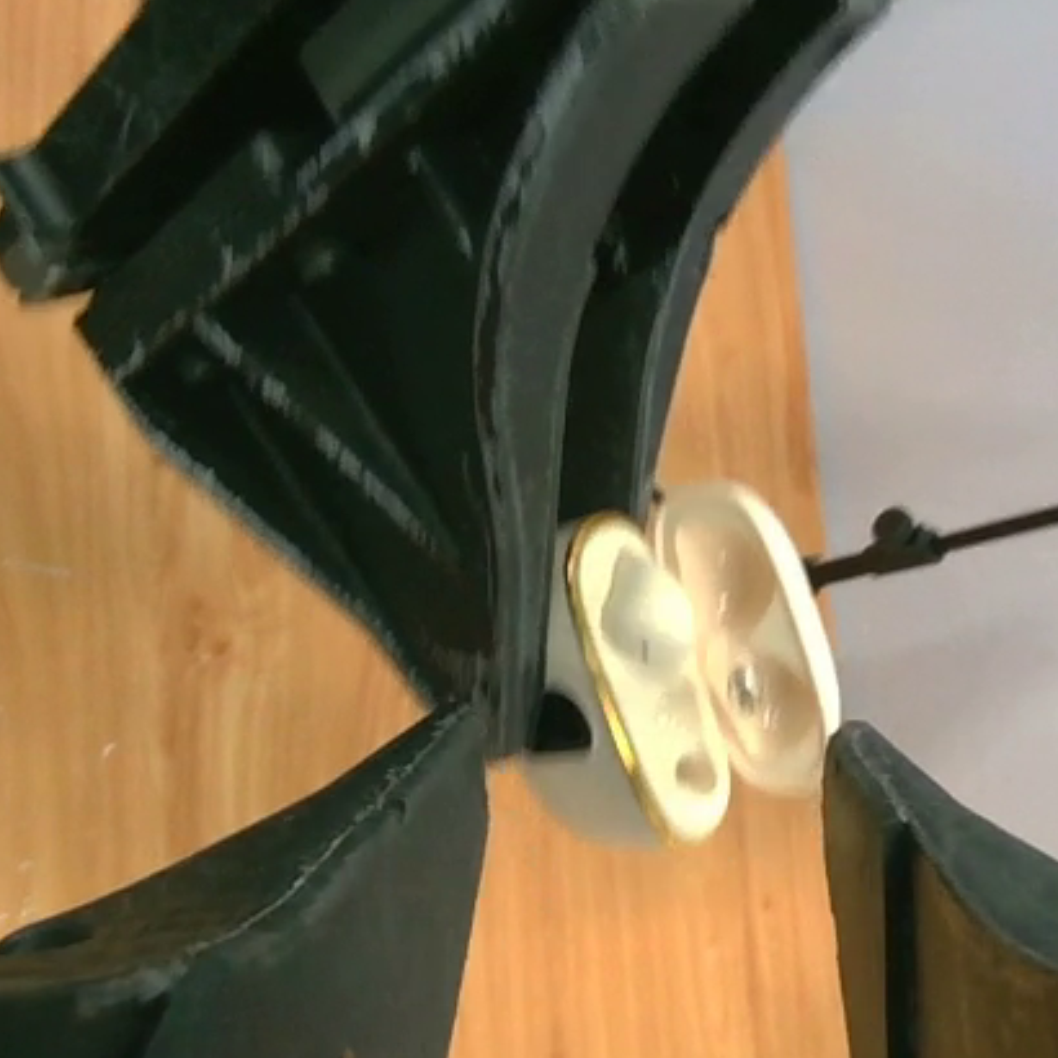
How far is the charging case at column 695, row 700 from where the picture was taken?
about 17.7 cm
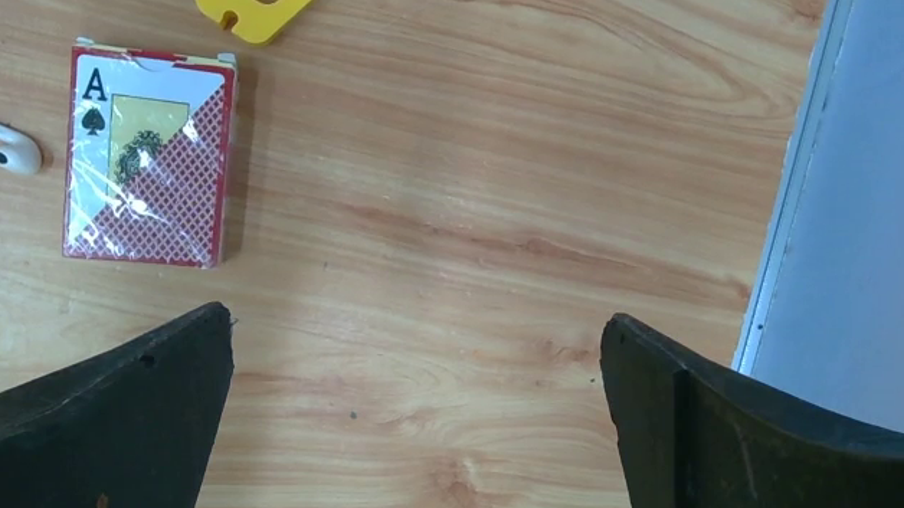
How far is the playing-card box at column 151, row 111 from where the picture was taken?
about 26.6 cm
